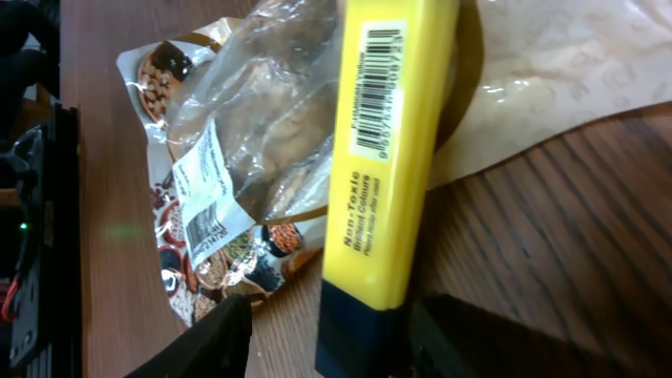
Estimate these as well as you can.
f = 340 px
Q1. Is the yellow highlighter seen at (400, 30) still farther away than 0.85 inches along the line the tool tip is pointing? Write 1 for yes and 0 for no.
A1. 0

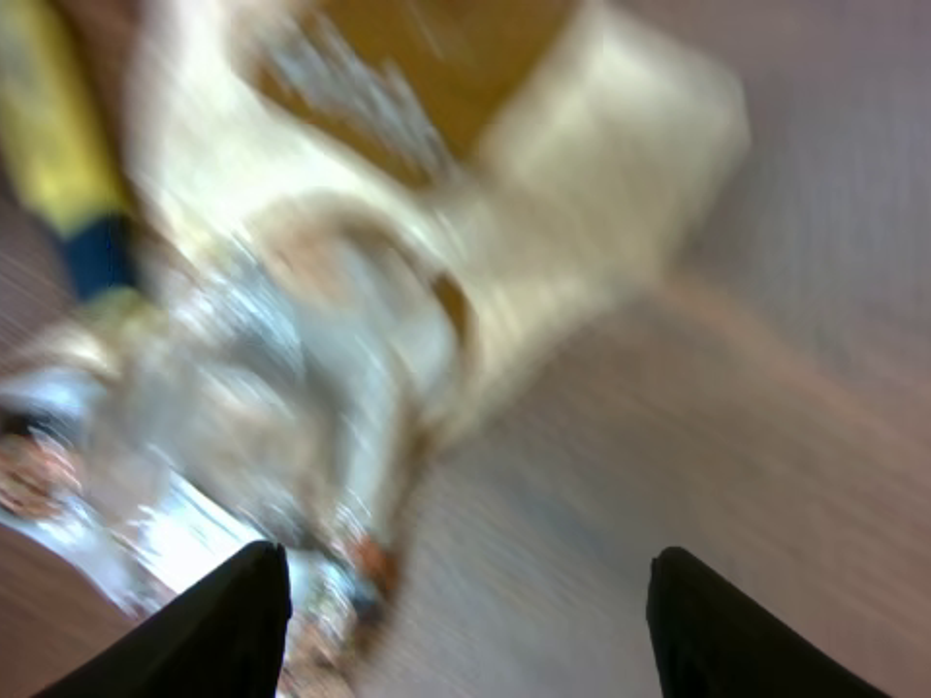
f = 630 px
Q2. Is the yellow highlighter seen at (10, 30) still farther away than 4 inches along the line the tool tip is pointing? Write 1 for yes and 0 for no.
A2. 1

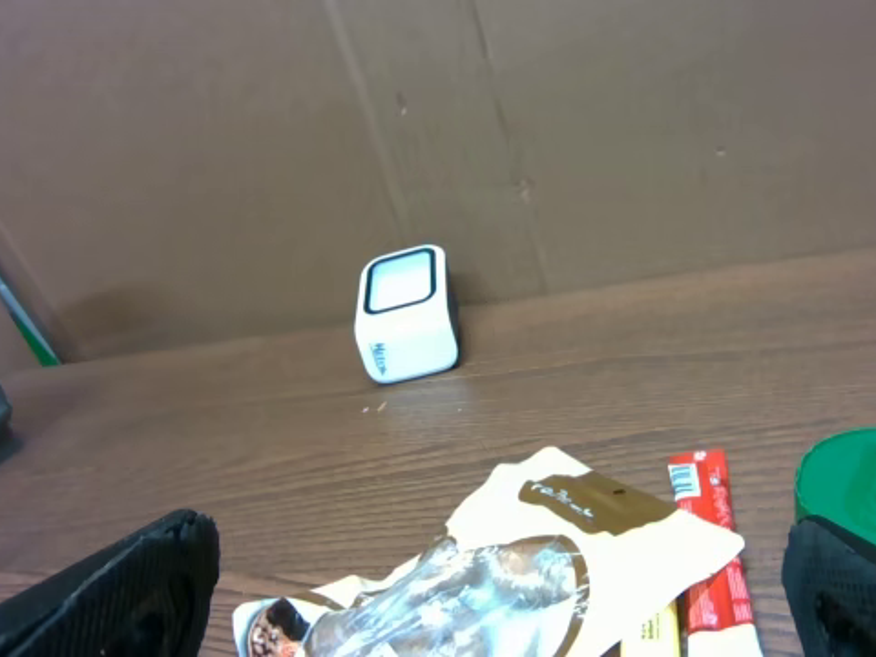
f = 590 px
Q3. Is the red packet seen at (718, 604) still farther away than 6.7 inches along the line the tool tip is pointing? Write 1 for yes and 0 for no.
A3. 0

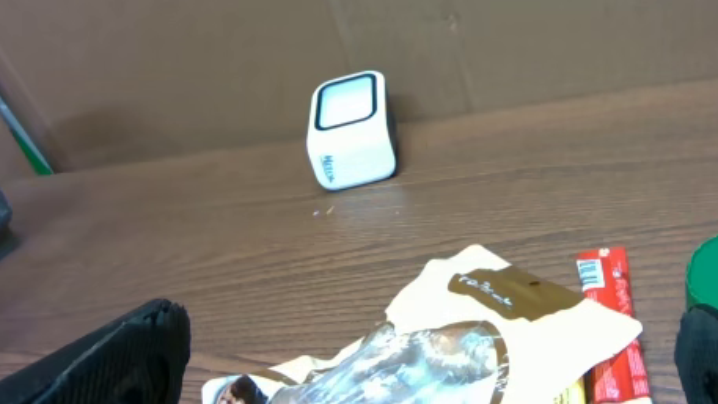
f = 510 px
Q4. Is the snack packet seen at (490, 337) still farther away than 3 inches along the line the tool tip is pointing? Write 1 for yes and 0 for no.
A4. 1

